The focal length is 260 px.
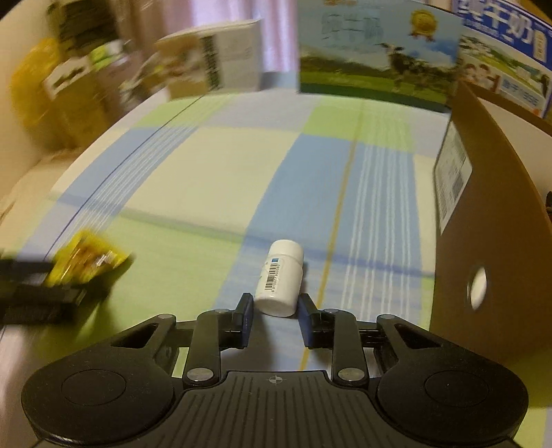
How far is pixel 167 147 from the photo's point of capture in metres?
0.309

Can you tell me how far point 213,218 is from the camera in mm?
224

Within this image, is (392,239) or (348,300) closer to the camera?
(348,300)

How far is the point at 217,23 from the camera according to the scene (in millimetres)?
363

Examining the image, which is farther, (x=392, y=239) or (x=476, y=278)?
(x=392, y=239)

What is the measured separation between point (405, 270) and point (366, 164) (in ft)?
0.438

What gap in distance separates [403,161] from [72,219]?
400 millimetres

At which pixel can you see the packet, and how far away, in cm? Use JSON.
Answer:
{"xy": [86, 258], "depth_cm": 18.0}

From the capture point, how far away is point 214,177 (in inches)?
10.29

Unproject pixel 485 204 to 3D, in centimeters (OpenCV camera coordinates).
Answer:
(11.7, -1.9, 10.8)

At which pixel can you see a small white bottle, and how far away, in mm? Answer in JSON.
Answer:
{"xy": [279, 279], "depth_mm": 139}

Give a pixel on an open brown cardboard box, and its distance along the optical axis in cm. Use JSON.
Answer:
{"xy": [483, 206], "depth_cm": 11.1}

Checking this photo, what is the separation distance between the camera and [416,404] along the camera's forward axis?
4.2 cm

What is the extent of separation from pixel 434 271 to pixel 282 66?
1.383 meters

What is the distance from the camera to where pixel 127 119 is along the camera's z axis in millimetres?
398

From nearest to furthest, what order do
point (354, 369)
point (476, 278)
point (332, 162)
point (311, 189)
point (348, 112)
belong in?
point (354, 369) < point (476, 278) < point (311, 189) < point (332, 162) < point (348, 112)

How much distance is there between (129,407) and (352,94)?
473 millimetres

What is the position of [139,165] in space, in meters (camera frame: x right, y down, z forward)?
(-0.176, -0.094, 0.290)

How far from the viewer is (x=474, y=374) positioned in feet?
0.151

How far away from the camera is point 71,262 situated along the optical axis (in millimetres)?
175
